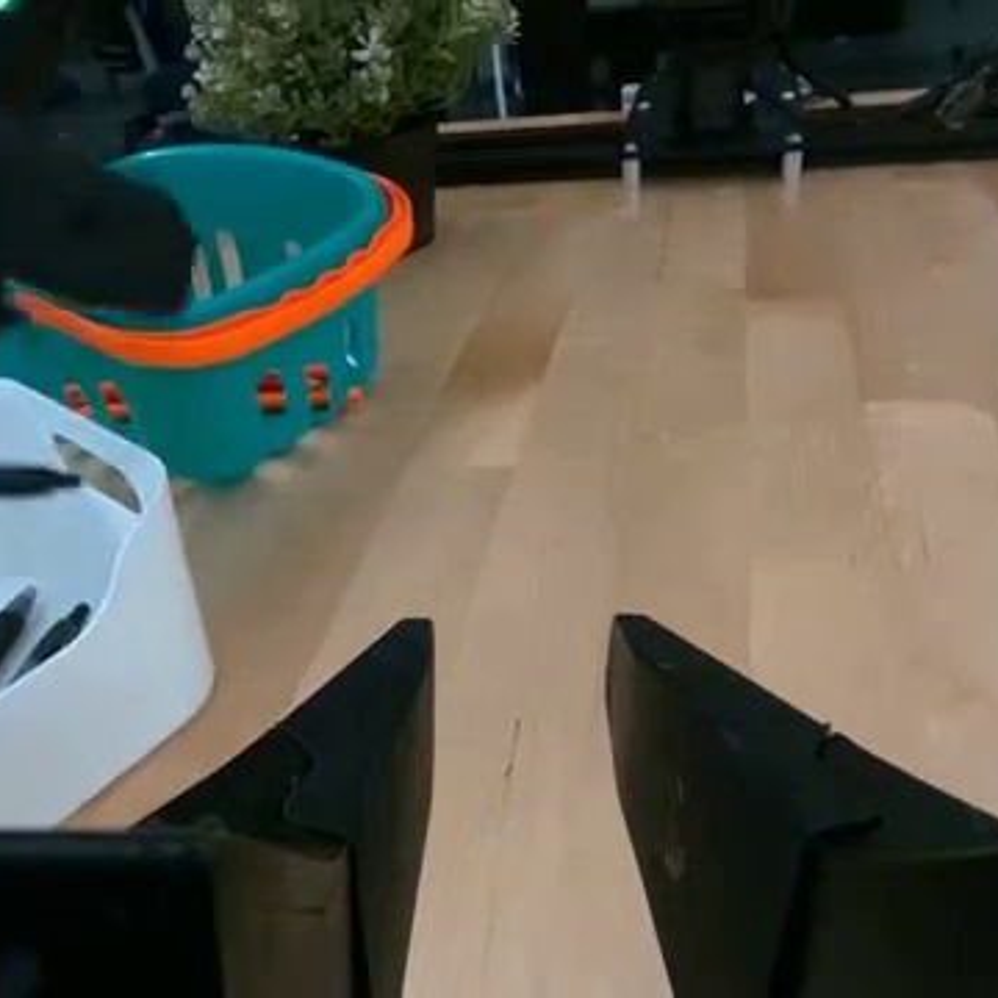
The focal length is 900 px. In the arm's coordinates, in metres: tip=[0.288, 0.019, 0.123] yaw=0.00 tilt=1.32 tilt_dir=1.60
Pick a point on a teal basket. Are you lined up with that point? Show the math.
Teal basket: pixel (209, 378)
Spot straight below the gripper: below the image
Gap right in the image: about -0.112 m
Gap up in the image: about 0.239 m
Image right, in the arm's axes = (cos(yaw), sin(yaw)) = (cos(0.00), sin(0.00)) = (1.000, 0.000)
Image up, in the arm's axes = (-sin(yaw), cos(yaw)) = (0.000, 1.000)
Move = gap right * image right + gap up * image up = -0.112 * (1.000, 0.000) + 0.239 * (0.000, 1.000) = (-0.112, 0.239) m
New position = tip + move = (0.288, 0.019) + (-0.112, 0.239) = (0.176, 0.258) m
Distance to move = sqrt((-0.112)^2 + 0.239^2) = 0.264 m
Lined up (within 0.02 m)? 0.264 >= 0.02, so no
